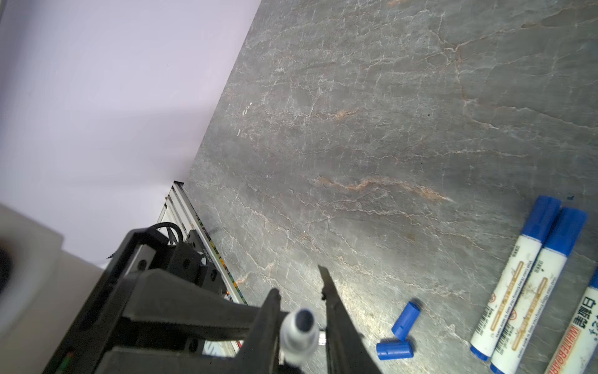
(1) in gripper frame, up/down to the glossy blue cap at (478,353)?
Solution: Jog 11.4cm down.
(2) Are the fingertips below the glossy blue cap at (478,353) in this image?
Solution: No.
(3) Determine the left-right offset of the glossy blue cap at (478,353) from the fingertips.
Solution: It's 14.9cm to the right.
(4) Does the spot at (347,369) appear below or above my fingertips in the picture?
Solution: The spot at (347,369) appears below the fingertips in the picture.
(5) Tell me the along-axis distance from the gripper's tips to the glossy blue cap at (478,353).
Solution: Still 3.3cm.
